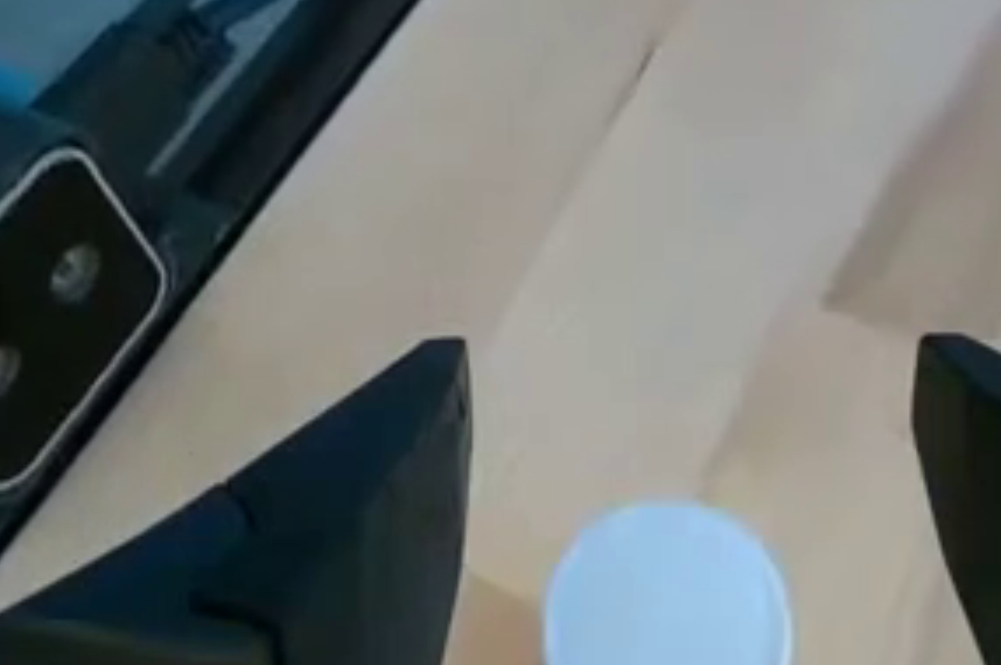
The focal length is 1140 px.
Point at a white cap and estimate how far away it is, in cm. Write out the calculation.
Position in the image: (666, 617)
Edges: (544, 635), (789, 635)
Size in pixels = 789 - 544 = 245 px
Actual size ≈ 2.5 cm
Distance from the camera = focal length · actual size / size in pixels = 1140 · 2.5 / 245 = 11.6 cm
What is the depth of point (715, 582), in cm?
12.0
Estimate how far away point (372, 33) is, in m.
0.237
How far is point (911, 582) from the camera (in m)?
0.179
